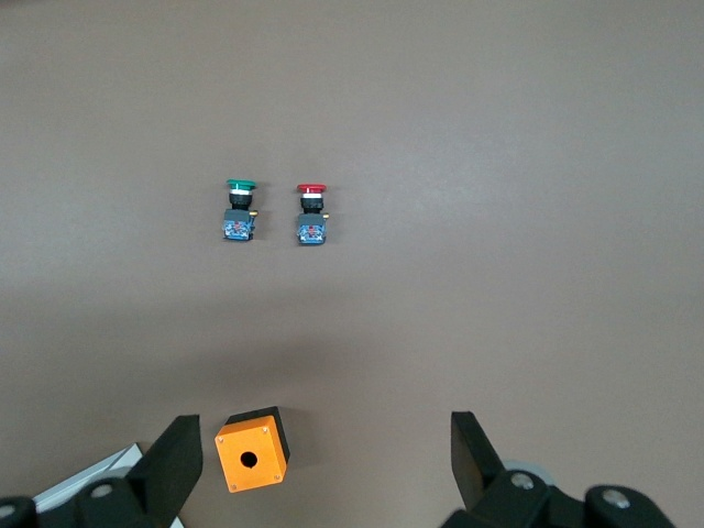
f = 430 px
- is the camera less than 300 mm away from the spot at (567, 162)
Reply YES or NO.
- NO
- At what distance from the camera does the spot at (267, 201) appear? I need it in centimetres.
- 57.7 cm
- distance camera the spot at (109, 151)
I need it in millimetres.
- 573 mm
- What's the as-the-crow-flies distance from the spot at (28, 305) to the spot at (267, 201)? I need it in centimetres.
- 36.9 cm
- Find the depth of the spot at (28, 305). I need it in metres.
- 0.591 m
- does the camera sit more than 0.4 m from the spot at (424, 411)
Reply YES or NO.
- YES
